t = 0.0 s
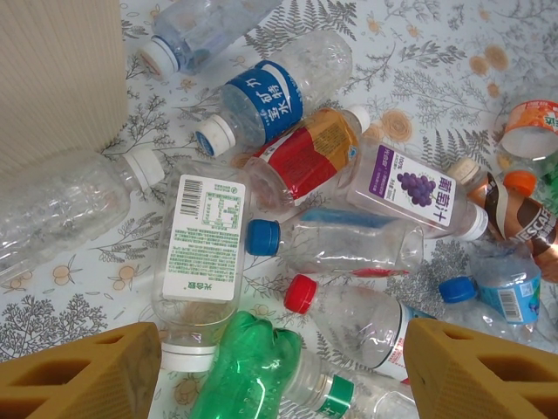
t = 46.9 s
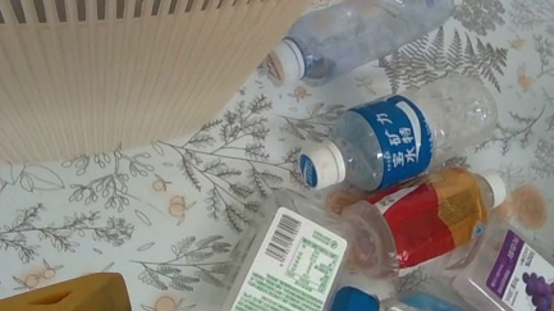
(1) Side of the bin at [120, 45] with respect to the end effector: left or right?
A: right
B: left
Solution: B
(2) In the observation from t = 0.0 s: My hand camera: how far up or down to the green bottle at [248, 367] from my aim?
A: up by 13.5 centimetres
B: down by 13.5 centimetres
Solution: B
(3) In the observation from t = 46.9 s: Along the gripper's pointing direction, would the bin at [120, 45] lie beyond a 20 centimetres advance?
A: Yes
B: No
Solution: B
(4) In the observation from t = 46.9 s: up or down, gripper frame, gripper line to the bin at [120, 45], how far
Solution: up by 1.5 centimetres
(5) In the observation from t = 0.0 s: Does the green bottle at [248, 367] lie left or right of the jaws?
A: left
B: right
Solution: A
